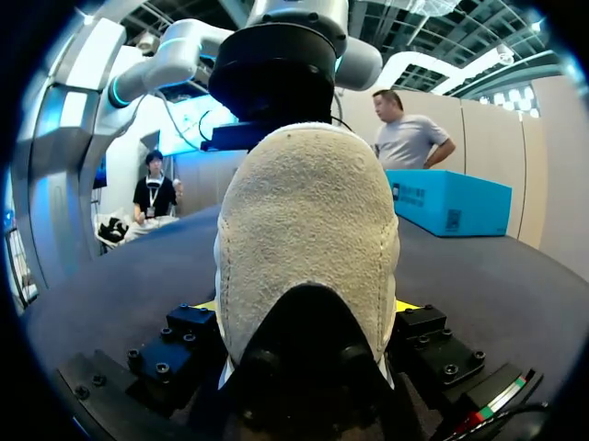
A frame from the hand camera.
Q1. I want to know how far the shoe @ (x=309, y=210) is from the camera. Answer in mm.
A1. It's roughly 60 mm from the lens.

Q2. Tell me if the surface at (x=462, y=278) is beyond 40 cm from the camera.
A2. no

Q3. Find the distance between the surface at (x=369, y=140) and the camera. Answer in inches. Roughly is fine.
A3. Approximately 63 in.

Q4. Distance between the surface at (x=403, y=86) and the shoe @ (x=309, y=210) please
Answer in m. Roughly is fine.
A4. roughly 4.56 m

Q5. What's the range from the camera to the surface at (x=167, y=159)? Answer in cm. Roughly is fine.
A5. The surface at (x=167, y=159) sits about 178 cm away.

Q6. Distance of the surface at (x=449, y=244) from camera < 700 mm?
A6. yes

